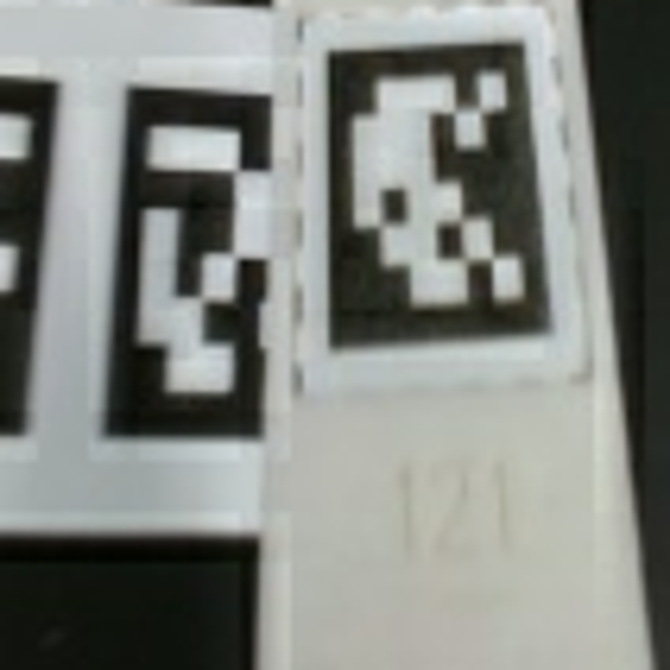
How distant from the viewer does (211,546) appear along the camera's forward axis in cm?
18.8

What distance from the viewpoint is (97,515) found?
7.46 inches

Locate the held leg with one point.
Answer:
[445,616]

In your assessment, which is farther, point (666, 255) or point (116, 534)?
point (666, 255)

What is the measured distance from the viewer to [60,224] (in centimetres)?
20.7

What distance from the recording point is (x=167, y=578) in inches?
7.34

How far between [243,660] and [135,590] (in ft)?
0.069

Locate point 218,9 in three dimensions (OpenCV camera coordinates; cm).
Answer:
(-2.6, -4.1, 22.4)

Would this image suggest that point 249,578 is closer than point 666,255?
Yes

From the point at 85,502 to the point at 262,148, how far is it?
5.6 centimetres

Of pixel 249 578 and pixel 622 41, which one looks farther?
pixel 622 41

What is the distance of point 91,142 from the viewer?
0.698 feet

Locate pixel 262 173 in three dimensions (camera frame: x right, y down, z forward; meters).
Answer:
(-0.015, -0.019, 0.212)

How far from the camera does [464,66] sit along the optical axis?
95 mm

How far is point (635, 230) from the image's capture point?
0.695 ft

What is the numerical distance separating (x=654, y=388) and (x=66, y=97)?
12.8 centimetres

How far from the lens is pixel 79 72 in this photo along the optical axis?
0.715 feet

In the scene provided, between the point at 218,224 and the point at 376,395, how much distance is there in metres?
0.127
